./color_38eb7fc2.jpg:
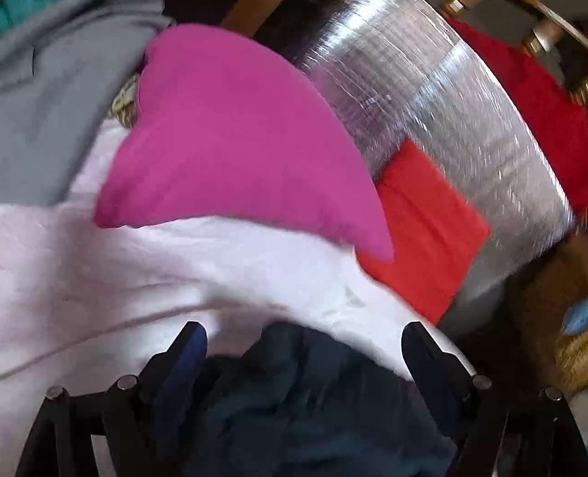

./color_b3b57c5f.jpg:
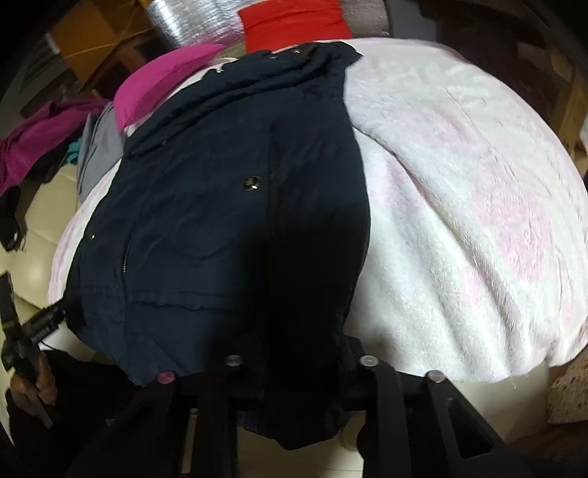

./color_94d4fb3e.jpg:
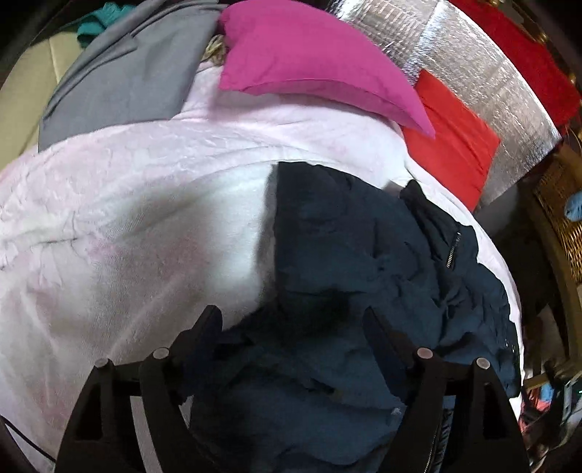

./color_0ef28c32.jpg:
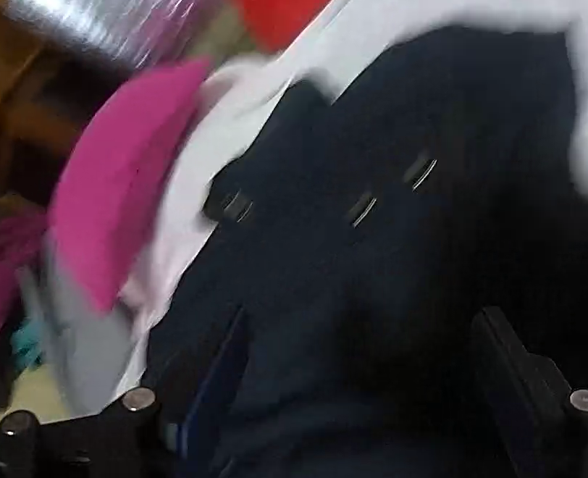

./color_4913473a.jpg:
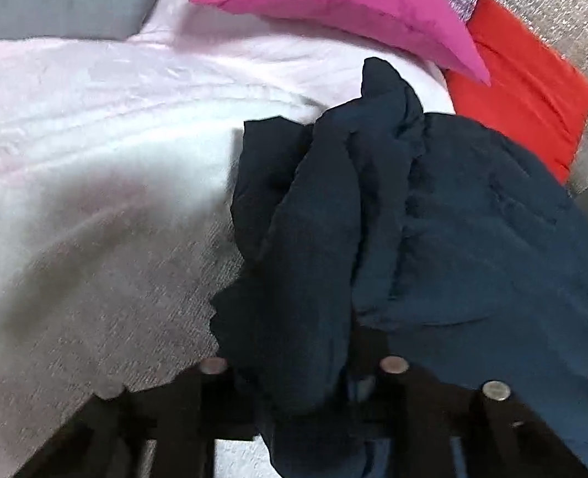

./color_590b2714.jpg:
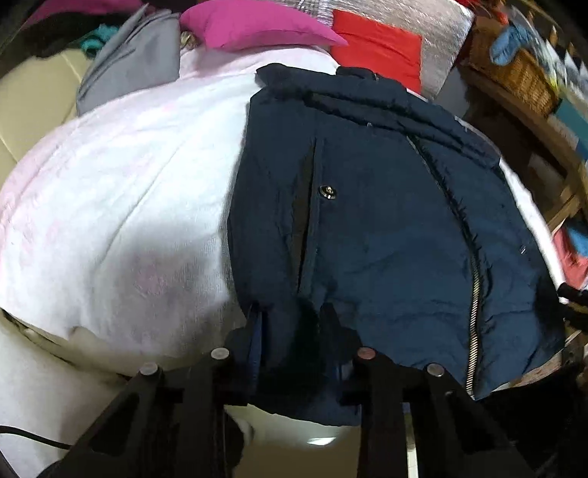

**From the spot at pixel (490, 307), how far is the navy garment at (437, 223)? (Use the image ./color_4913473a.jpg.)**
Roughly 58 mm.

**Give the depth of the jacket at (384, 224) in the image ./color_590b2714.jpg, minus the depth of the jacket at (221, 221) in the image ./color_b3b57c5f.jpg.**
32 mm.

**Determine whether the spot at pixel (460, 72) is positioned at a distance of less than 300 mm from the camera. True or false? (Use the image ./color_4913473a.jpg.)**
False.

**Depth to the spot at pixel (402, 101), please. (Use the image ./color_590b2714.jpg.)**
Roughly 306 mm.

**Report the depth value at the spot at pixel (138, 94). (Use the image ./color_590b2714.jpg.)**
Roughly 346 mm.

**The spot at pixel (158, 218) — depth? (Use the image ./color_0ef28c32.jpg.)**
Roughly 694 mm.

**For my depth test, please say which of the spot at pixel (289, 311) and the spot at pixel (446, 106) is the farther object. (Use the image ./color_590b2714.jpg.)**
The spot at pixel (446, 106).

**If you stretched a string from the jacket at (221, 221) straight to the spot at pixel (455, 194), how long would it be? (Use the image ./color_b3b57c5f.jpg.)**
Roughly 162 mm.

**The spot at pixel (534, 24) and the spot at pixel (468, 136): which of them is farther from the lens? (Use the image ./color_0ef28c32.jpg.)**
The spot at pixel (534, 24).

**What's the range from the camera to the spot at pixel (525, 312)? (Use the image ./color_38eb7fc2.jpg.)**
Roughly 685 mm.

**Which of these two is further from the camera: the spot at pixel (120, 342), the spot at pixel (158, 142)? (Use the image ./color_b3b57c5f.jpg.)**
The spot at pixel (158, 142).

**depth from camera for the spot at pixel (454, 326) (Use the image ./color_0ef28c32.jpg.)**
Roughly 187 mm.

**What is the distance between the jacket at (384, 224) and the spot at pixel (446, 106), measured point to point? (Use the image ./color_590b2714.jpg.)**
Roughly 1298 mm.

